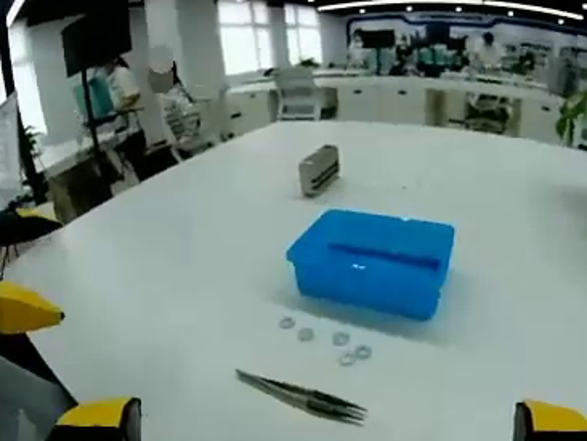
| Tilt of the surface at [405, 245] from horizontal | 80 deg |
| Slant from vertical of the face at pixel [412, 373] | 90 deg |
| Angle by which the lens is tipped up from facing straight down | 62 deg |
